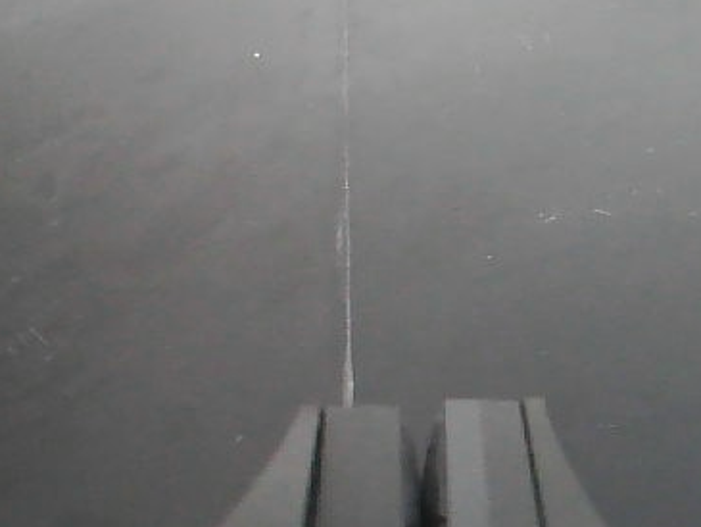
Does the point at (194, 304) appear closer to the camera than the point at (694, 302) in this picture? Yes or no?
No.
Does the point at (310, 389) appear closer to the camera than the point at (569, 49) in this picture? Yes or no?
Yes.
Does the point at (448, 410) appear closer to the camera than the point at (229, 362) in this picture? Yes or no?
Yes.
